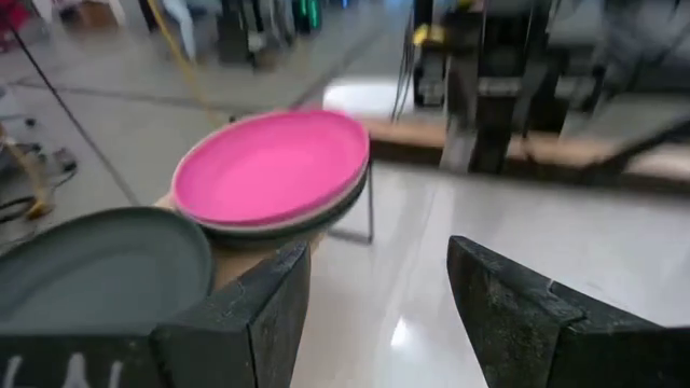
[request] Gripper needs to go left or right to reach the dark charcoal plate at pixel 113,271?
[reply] left
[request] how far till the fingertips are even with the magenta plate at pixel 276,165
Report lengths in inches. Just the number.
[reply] 11
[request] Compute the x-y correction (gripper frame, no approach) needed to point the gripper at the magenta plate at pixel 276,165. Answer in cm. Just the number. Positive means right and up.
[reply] (-9, -4)
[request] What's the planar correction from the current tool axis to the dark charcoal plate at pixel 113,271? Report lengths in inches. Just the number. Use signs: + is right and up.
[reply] (-8, -4)
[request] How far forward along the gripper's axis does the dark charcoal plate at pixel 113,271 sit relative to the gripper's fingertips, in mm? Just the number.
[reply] 151
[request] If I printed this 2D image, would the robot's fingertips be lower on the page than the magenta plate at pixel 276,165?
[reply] yes
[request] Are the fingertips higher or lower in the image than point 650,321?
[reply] higher
